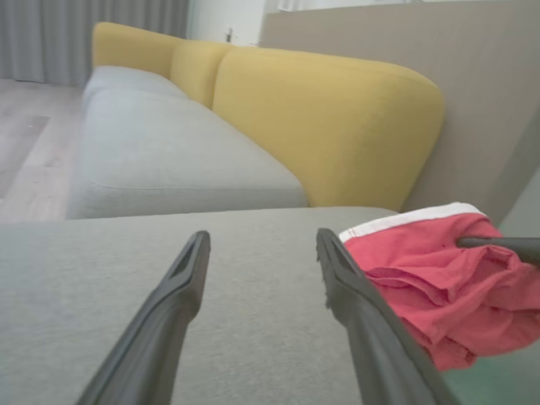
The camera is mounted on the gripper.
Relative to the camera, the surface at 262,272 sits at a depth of 12.5 inches.
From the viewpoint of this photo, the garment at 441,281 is 8.8 inches away.
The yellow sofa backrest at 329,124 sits 30.7 inches from the camera.
